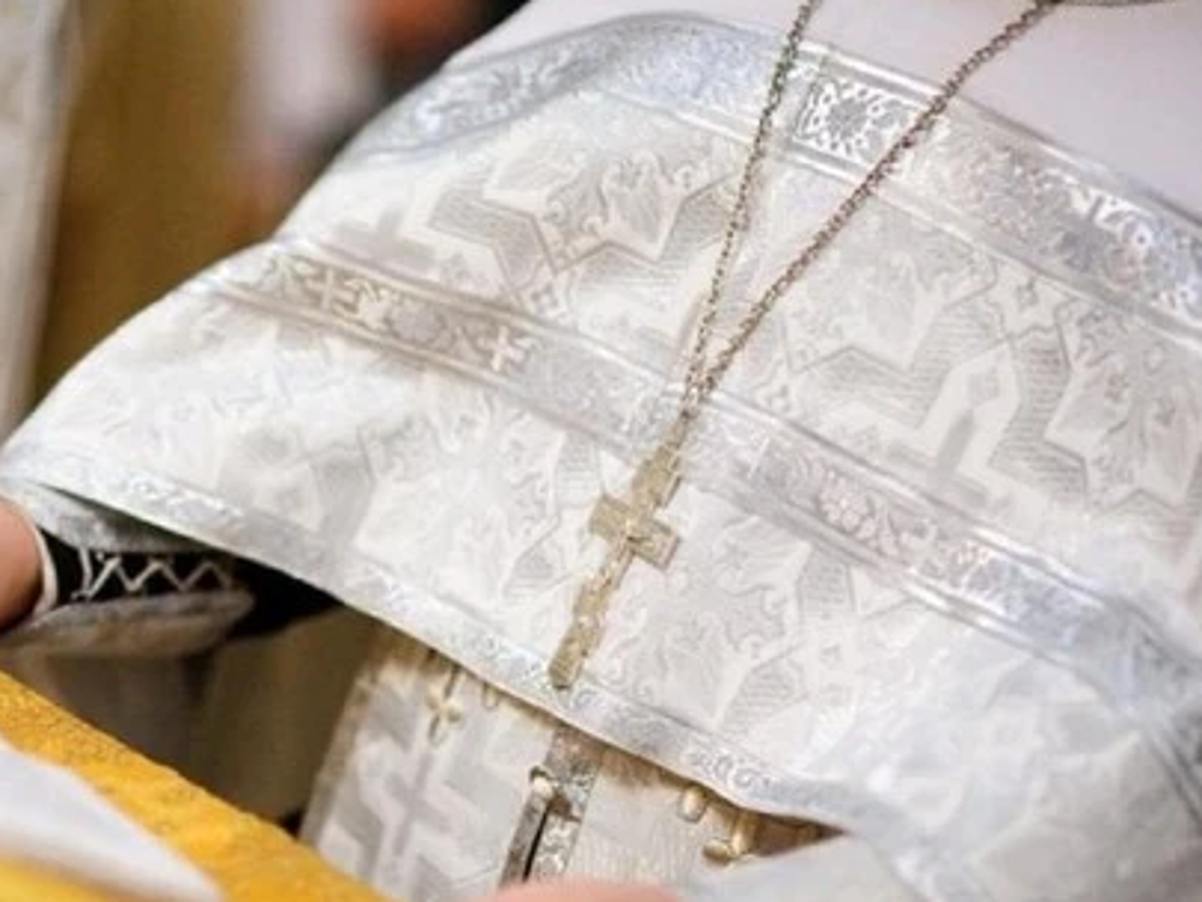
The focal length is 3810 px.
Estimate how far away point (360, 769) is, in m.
1.521
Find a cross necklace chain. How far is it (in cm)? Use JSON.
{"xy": [716, 354], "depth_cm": 144.7}
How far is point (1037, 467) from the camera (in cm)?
136.9
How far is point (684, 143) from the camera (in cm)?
148.0
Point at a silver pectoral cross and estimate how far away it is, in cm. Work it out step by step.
Position in the image: (624, 550)
Opposite edges: (556, 686), (678, 440)
Apparent span = √((678 − 556)² + (686 − 440)²) = 275 px
True span ≈ 10.3 cm
Depth = focal length × true span / apparent span = 3810 × 10.3 / 275 = 142.7 cm
